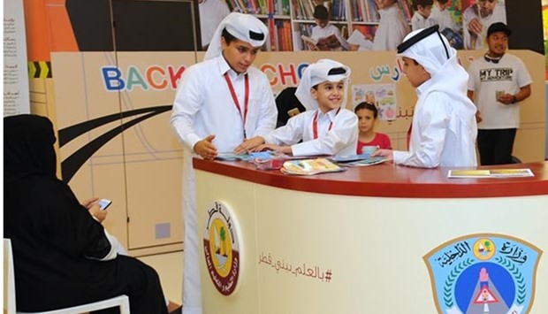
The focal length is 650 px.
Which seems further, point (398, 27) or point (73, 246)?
point (398, 27)

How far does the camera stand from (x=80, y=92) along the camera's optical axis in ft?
16.2

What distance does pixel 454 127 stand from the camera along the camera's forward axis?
2.70 m

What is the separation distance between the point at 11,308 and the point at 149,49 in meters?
3.04

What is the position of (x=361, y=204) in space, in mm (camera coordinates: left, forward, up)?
(-309, 2303, -169)

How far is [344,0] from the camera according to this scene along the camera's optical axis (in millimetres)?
5922

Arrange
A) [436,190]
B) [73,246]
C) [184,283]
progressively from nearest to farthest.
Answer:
[436,190] < [73,246] < [184,283]

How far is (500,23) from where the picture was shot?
601cm

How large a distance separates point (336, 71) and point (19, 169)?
166cm

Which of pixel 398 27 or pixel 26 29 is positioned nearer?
pixel 26 29

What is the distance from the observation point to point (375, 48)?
6102 mm

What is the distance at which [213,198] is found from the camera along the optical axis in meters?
3.10

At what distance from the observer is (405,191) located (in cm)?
223

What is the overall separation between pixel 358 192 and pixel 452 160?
676 millimetres

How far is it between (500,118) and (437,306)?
174 inches

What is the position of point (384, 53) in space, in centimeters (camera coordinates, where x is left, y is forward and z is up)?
(-105, 613, 98)

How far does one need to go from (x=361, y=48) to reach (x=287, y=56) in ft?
2.56

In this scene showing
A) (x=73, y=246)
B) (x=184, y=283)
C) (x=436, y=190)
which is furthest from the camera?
(x=184, y=283)

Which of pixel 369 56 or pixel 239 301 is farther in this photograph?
pixel 369 56

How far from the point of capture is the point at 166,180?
5297mm

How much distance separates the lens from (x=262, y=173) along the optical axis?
8.63 feet

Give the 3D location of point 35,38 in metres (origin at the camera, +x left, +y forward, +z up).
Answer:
(1.75, 4.78, 0.87)

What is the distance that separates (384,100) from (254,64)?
4.57ft
